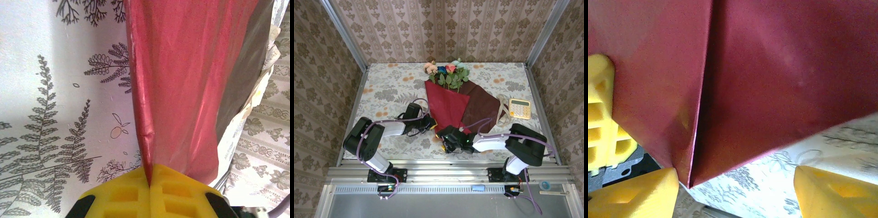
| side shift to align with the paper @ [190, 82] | 3.3cm to the right |
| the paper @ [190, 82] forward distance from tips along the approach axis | 6.6cm |
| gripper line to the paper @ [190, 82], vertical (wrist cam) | 3.0cm up |
